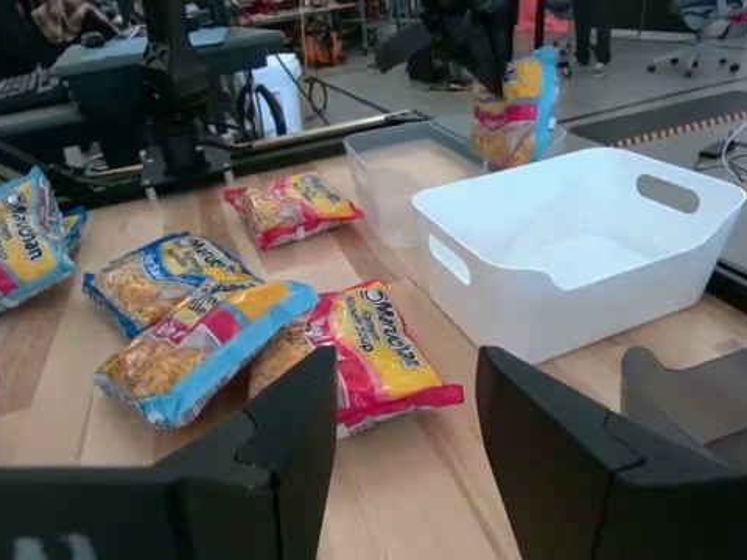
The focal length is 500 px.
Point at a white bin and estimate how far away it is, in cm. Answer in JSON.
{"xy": [565, 234], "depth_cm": 46.0}
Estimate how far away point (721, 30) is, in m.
4.485
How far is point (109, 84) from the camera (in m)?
0.982
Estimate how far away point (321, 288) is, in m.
0.427
